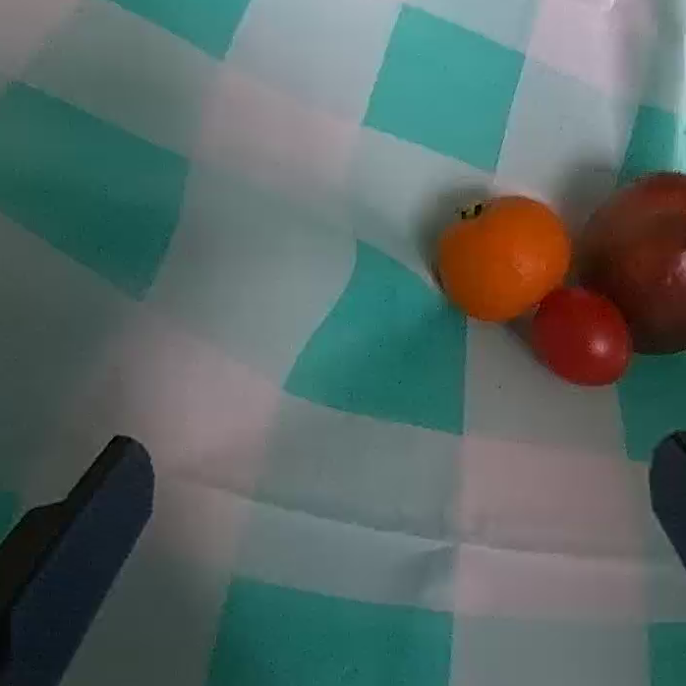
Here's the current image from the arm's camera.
Prompt: If someone said the dark red apple is to the right of the large orange at (501, 257) in this photo, would they be wrong?
[A] no
[B] yes
Response: [A]

Prompt: Which is nearer the right edge of the frame, the large orange at (501, 257) or the dark red apple?
[A] the large orange
[B] the dark red apple
Response: [B]

